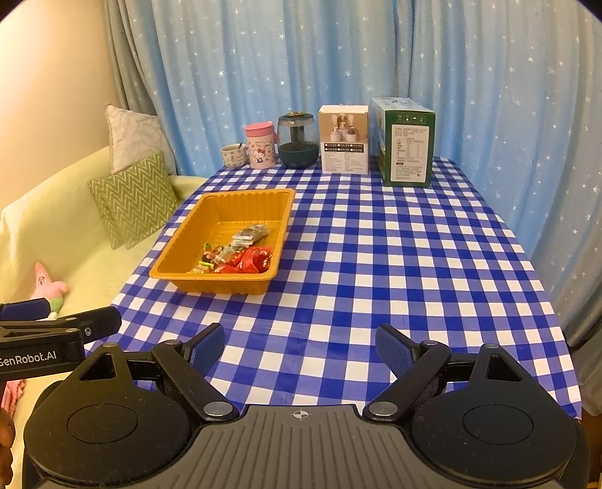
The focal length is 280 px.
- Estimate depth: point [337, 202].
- approx. 64.3 cm
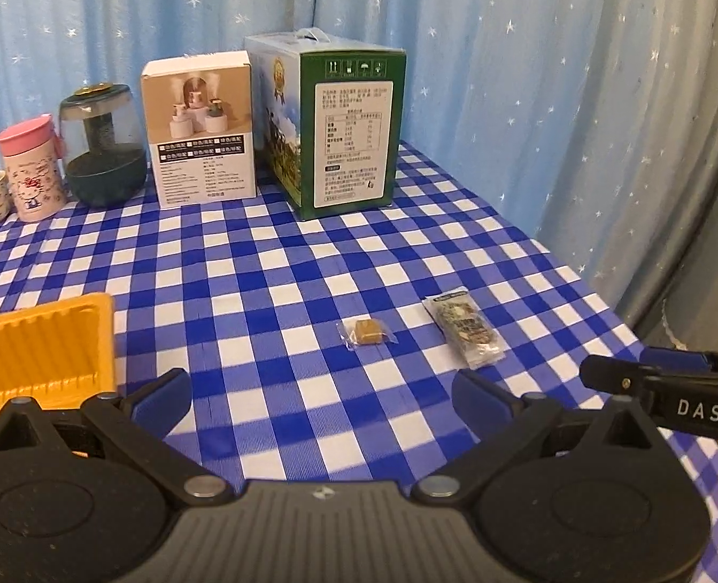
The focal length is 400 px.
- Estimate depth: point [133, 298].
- approx. 34.6 cm
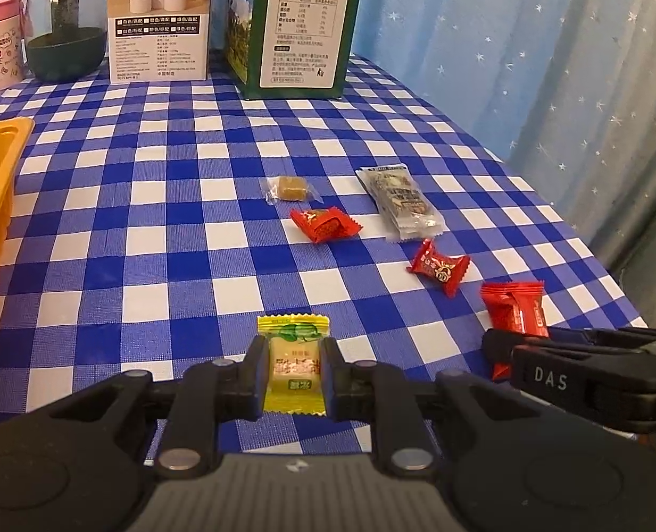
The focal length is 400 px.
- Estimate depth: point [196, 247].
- approx. 25.4 cm
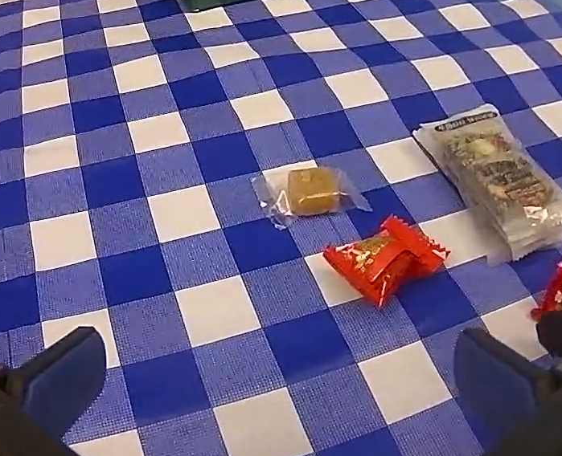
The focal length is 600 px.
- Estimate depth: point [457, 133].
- approx. 28.1 cm
